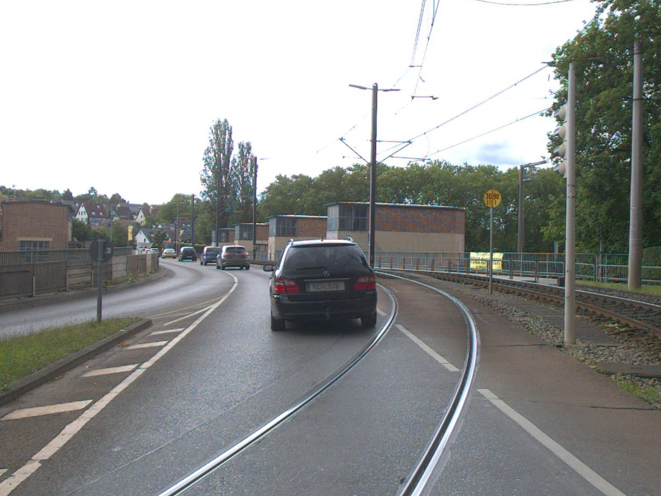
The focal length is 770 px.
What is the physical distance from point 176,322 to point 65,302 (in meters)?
7.02

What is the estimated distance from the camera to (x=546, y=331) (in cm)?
1374

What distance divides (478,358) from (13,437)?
5.71m

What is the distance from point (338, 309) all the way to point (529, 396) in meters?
4.24

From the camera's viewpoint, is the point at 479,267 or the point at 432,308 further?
the point at 479,267

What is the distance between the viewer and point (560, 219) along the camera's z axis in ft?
113

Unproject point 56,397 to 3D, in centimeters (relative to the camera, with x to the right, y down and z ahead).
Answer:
(-283, 148, 809)

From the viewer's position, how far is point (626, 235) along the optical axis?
3229cm

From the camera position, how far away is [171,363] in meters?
10.4

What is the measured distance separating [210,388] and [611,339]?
7.66 m

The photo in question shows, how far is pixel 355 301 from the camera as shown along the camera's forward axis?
36.9ft

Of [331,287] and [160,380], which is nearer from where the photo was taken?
[160,380]

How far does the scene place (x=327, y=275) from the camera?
36.6ft

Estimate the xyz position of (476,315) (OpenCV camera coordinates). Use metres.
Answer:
(2.97, 1.30, 15.47)

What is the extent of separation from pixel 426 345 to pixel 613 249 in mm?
24341

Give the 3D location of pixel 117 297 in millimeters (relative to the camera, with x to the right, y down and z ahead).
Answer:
(-7199, 1592, 26311)

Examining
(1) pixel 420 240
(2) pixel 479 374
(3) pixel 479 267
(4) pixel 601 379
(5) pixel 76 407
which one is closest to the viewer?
(5) pixel 76 407

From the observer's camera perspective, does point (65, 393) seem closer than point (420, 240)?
Yes

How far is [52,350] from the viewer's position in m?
10.7

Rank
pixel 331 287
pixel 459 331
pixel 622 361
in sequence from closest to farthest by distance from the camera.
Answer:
1. pixel 622 361
2. pixel 331 287
3. pixel 459 331

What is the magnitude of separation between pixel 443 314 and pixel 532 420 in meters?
9.39

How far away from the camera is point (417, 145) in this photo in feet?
134

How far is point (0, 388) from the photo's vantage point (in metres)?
7.86
